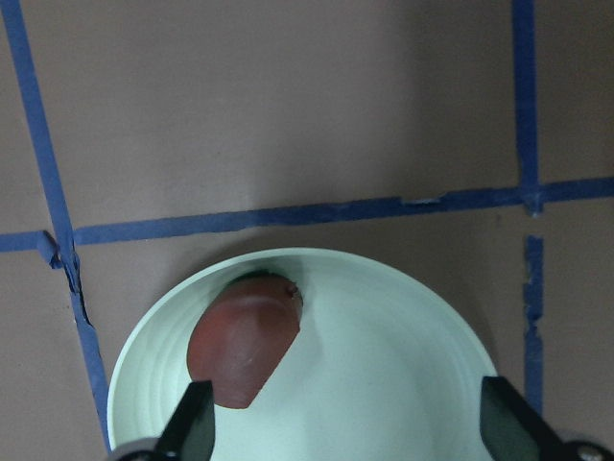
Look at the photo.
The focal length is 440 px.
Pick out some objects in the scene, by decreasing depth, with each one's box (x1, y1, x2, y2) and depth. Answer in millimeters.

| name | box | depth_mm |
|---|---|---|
| light green plate | [108, 248, 495, 461] | 236 |
| red toy fruit | [187, 273, 302, 408] | 193 |

